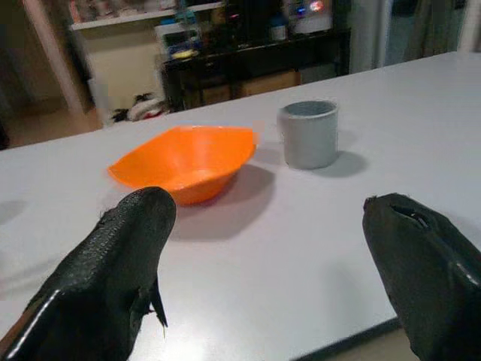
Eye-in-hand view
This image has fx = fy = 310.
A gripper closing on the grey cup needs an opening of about 0.08 metres.
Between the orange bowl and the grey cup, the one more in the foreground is the grey cup.
